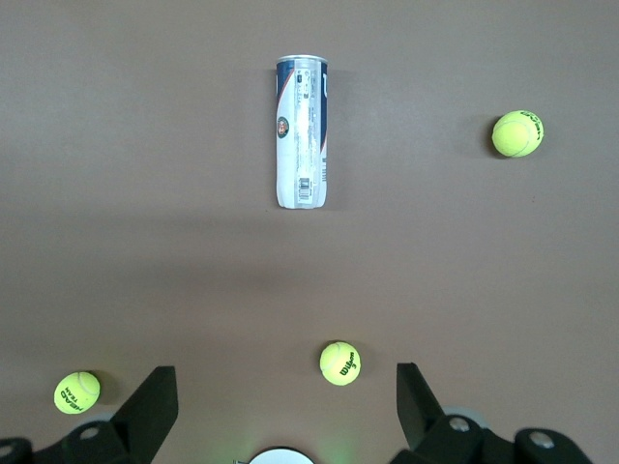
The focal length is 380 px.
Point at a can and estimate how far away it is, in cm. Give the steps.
Position in the image: (302, 72)
Opposite edges: (301, 55), (301, 208)
Size in pixels = 208 - 55 = 153 px
Physical size: about 20.8 cm
Distance from the camera = focal length * physical size / size in pixels = 380 * 20.8 / 153 = 51.7 cm
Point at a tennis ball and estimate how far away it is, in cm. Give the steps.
Position in the image: (518, 130)
Opposite edges: (518, 110), (518, 157)
Size in pixels = 157 - 110 = 47 px
Physical size: about 6.6 cm
Distance from the camera = focal length * physical size / size in pixels = 380 * 6.6 / 47 = 53.4 cm
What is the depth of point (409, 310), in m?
0.65
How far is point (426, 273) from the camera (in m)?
0.63
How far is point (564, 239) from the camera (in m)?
0.61
